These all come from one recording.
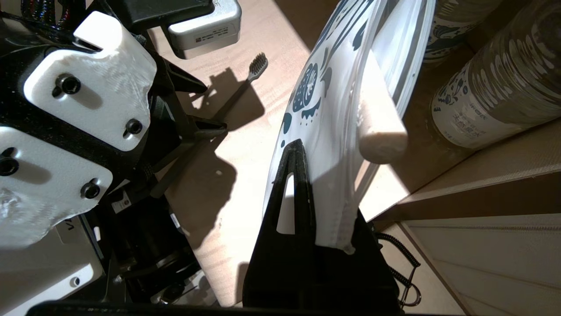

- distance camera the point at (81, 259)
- 13 inches
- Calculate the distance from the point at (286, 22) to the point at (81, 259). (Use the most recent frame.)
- 15 inches
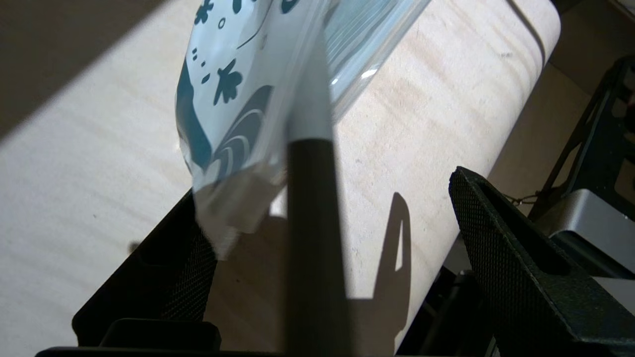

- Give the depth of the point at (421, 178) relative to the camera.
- 7 inches
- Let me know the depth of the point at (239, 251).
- 6 inches
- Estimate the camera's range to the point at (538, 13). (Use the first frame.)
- 6 inches
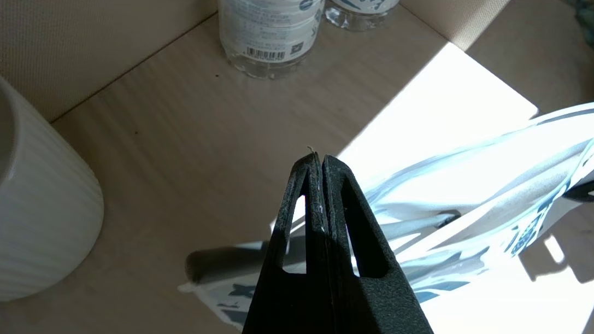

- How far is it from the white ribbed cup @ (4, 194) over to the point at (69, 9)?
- 5 inches
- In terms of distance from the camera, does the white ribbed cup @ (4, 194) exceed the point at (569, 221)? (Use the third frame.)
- No
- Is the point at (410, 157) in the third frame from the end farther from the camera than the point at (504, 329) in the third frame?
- Yes
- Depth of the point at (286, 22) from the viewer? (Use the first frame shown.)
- 12 inches
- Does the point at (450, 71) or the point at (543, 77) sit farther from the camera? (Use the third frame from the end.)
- The point at (450, 71)
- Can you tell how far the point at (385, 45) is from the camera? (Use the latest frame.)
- 12 inches
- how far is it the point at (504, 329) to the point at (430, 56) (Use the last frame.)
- 8 inches
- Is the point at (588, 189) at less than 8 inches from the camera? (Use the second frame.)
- No
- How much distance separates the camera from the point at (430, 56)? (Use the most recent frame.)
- 12 inches
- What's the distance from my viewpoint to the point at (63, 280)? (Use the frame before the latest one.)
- 5 inches
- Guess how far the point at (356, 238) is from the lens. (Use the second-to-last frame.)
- 6 inches
